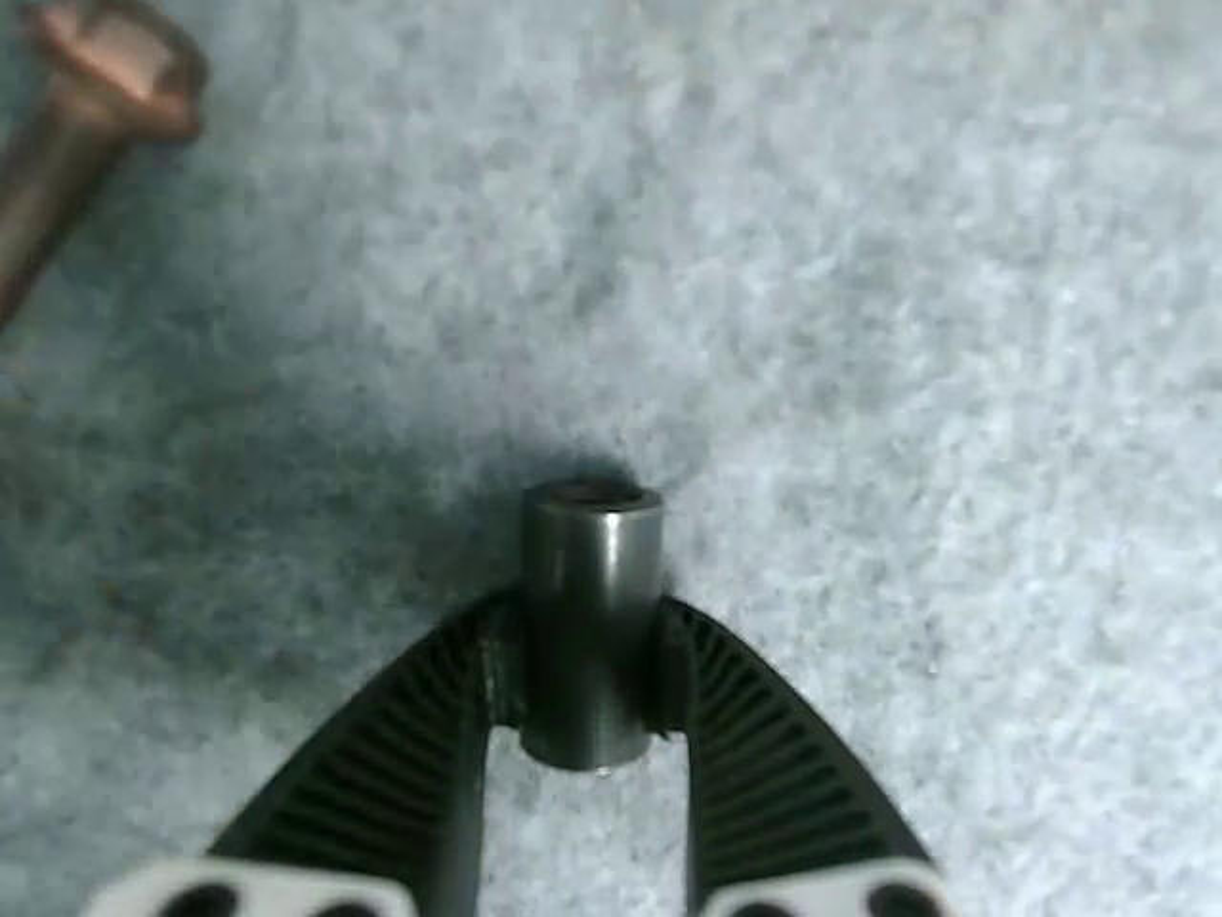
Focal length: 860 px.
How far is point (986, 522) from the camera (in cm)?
11.6
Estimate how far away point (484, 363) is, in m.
0.111
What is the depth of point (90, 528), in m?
0.114
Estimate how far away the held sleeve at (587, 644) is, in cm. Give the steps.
Real size ≈ 3.7 cm
Edge pixels: (581, 770), (596, 477)
Apparent size = √((596 − 581)² + (770 − 477)²) = 293 px
Distance from the camera = focal length × real size / apparent size = 860 × 3.7 / 293 = 10.9 cm
